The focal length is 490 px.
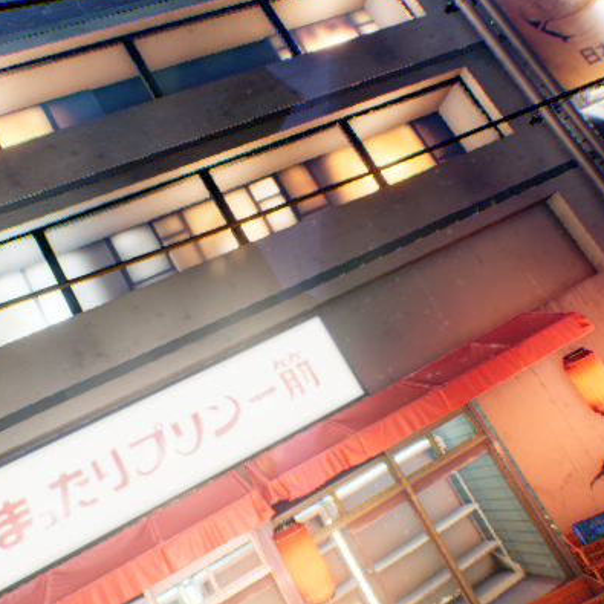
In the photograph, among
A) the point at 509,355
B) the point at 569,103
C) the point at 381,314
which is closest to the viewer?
the point at 509,355

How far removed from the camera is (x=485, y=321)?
339 inches

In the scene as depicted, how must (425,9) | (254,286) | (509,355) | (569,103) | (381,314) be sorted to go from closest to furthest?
(509,355) < (254,286) < (381,314) < (569,103) < (425,9)

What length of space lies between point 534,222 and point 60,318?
28.0 ft

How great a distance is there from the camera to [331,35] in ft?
38.1

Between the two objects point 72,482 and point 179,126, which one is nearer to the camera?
point 72,482

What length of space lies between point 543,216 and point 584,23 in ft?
14.9

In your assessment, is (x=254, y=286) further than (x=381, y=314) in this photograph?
No

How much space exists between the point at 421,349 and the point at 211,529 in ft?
14.9

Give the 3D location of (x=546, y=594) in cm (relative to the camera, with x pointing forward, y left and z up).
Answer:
(633, -322, -388)

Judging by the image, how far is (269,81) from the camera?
30.4 feet

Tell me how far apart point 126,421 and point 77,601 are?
2.46 m

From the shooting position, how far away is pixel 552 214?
9.92 meters

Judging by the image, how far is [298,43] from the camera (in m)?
11.3

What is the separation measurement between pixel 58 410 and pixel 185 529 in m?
2.48

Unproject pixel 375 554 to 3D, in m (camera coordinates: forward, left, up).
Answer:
(8.07, -1.26, -4.38)

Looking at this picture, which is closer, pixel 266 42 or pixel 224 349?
pixel 224 349

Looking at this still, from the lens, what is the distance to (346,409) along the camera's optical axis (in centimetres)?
687

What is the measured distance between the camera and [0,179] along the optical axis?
7.28 m

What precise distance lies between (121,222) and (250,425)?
4.19 metres

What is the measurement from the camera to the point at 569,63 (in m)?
10.9

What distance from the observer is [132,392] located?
646 centimetres

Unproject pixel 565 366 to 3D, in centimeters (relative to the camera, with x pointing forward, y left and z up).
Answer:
(766, -387, -102)
